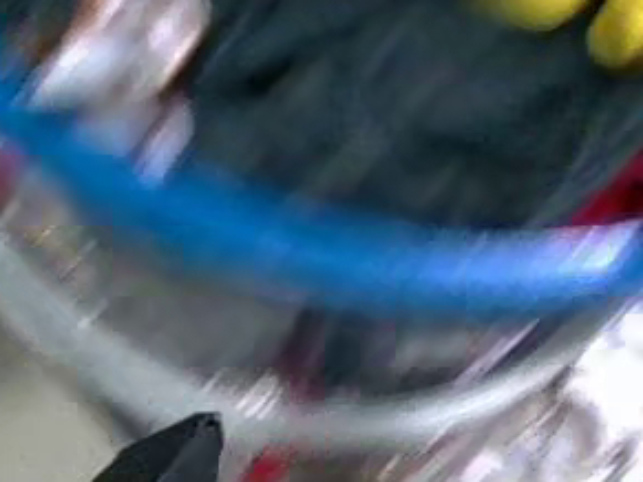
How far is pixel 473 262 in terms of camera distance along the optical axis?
0.20 meters

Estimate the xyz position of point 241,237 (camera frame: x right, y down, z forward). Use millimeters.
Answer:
(-17, 0, 194)

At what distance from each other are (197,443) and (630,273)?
0.442ft

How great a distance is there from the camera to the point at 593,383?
1.809 ft

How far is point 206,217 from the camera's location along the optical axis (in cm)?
19.5

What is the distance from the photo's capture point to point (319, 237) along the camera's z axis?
0.640ft

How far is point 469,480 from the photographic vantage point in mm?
595

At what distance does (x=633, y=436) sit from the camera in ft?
1.79

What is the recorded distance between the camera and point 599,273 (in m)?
0.20

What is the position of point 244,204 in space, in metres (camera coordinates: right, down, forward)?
(-0.016, -0.007, 0.196)

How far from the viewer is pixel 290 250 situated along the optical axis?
194mm

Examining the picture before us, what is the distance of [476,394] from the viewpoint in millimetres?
284

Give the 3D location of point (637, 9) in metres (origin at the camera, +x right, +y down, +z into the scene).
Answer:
(0.071, -0.051, 0.199)
